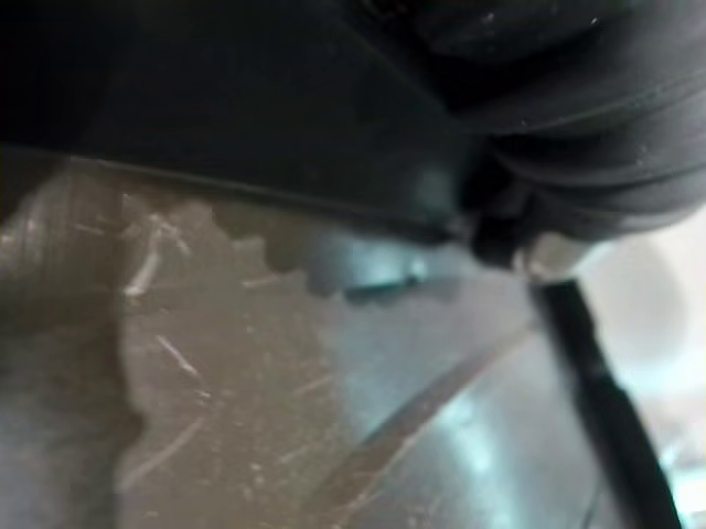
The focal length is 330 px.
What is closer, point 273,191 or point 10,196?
point 10,196

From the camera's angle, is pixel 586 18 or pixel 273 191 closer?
pixel 586 18

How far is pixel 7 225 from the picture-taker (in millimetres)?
39

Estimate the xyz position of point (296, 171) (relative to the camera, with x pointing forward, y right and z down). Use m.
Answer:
(0.069, -0.014, -0.021)

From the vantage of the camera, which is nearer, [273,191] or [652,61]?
[652,61]

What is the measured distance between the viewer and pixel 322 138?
2.49 inches

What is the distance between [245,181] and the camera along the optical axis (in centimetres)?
6.5

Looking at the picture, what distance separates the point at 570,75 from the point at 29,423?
0.075 metres

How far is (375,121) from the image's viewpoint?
2.49 inches

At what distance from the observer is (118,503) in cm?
3.8

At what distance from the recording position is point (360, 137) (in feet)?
0.216

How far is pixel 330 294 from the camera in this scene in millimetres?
73

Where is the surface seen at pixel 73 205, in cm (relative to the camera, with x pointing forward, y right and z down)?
(4.5, -3.9, -0.9)

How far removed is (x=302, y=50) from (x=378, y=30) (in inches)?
0.46

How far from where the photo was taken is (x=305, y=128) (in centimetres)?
5.9

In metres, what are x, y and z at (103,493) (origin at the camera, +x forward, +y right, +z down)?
(0.038, -0.030, 0.025)

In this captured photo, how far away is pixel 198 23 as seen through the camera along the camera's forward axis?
0.130ft

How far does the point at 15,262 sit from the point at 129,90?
2.5cm

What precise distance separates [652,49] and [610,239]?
0.043 metres
